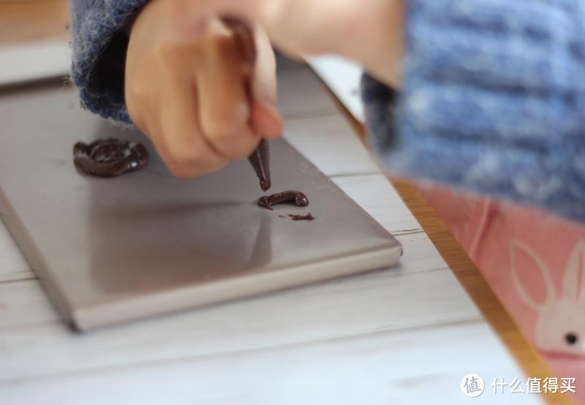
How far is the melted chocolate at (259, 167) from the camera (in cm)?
63.9
